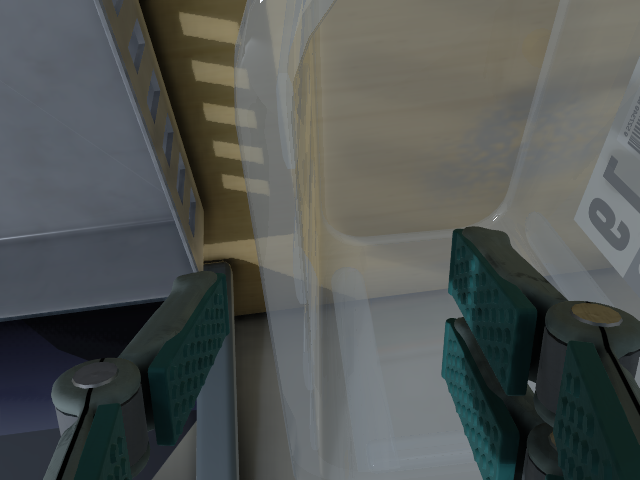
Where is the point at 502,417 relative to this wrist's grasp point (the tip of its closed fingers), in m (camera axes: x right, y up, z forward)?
(0.032, -0.012, -0.025)

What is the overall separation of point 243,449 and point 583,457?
30.5 cm

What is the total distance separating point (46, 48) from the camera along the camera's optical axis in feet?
0.830

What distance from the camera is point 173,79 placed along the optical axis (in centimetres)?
27.4

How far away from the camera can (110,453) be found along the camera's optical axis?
0.079 metres

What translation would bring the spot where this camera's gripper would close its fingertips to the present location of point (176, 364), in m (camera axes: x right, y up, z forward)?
(-0.033, -0.002, -0.025)

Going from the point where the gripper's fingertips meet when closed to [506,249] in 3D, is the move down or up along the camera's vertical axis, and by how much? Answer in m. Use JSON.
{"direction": "up", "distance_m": 0.021}

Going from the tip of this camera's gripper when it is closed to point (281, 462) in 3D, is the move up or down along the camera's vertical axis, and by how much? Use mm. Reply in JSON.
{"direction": "down", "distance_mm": 118}

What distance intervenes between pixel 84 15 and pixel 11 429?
0.803 ft

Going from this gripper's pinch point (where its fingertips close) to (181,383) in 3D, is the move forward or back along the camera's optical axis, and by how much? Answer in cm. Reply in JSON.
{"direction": "back", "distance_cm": 2.2}

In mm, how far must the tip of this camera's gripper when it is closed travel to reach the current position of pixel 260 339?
281

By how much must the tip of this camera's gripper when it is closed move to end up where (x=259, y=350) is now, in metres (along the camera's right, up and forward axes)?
(-0.050, -0.061, 0.264)

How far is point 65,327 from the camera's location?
1.148ft

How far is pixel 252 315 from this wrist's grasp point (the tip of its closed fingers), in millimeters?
297

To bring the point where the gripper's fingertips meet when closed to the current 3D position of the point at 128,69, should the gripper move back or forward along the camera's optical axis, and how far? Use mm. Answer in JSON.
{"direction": "forward", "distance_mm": 77}

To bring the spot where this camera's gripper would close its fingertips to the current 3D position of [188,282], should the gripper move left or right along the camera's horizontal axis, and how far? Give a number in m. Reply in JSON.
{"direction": "left", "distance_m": 0.038}

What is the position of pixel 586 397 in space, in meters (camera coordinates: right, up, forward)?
(0.035, -0.021, 0.069)

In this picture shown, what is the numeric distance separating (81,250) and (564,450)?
307mm

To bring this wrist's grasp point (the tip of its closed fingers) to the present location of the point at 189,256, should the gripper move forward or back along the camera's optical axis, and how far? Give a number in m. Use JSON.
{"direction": "forward", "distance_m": 0.145}

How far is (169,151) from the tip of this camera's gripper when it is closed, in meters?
0.170
